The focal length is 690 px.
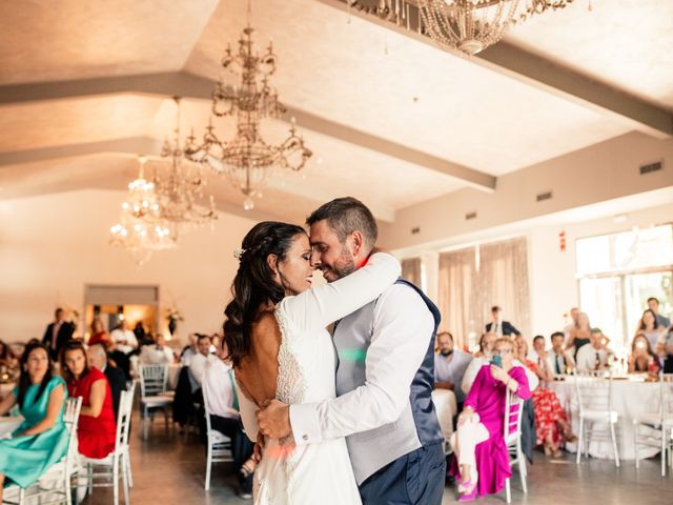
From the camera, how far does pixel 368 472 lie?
1815 millimetres

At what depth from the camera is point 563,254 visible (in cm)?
1206

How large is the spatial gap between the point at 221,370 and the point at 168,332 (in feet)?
38.0

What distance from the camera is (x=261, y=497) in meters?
1.82

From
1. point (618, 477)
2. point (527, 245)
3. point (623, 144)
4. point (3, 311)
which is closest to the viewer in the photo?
point (618, 477)

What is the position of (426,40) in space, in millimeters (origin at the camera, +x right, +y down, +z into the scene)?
(887, -2091, 6781)

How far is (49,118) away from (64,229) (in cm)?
732

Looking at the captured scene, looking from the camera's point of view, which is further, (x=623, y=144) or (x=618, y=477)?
(x=623, y=144)

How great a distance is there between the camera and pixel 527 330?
12.5m

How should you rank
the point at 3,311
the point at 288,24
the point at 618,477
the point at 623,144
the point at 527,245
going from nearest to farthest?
the point at 618,477 → the point at 288,24 → the point at 623,144 → the point at 527,245 → the point at 3,311

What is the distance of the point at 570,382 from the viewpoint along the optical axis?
7477 mm

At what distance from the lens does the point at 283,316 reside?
1.73m

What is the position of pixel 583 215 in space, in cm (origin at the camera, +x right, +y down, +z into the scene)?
(384, -58, 1071)

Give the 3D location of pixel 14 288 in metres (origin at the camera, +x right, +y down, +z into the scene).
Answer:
(-7.64, 0.86, 16.28)

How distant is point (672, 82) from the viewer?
25.0 feet

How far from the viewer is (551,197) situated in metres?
10.4

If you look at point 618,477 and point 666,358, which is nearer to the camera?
point 618,477

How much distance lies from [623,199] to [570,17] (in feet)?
11.8

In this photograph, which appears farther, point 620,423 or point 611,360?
point 611,360

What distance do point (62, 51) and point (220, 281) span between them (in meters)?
10.7

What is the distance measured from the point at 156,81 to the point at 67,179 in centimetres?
715

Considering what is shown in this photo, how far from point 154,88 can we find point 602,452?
7.16 m

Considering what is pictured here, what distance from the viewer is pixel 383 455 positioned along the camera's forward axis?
5.92ft
